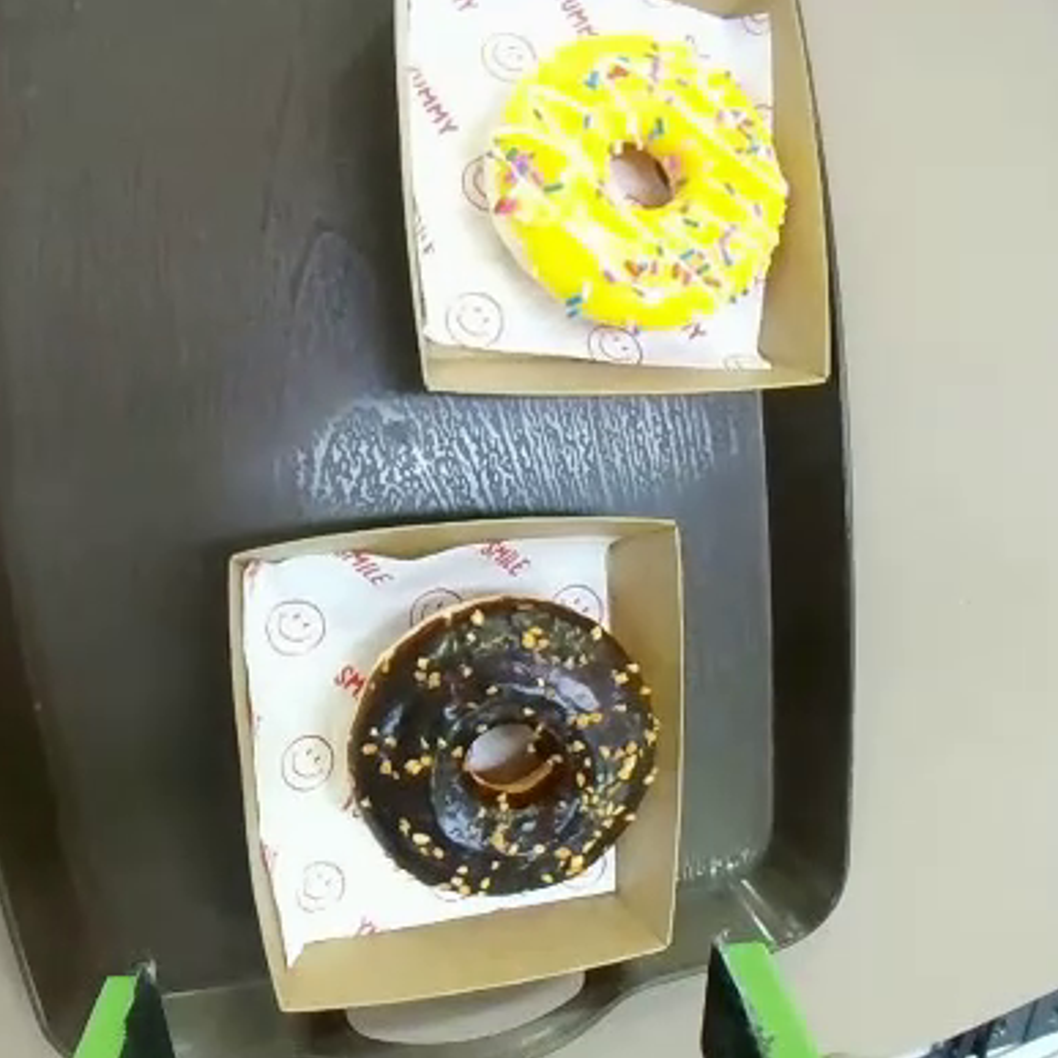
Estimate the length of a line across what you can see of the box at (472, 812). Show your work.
Physical size ≈ 14.7 cm
Opposite edges: (449, 524), (487, 990)
Size in the image = √((487 - 449)² + (990 - 524)²) = 468 px
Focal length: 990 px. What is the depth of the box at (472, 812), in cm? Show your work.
Depth = focal length · physical size / size in the image = 990 · 14.7 / 468 = 31.1 cm
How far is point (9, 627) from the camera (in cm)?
28.3
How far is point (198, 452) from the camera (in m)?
0.29
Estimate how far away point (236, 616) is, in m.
0.27
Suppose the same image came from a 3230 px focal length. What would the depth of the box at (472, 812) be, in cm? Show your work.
Depth = focal length · physical size / size in the image = 3230 · 14.7 / 468 = 101.5 cm
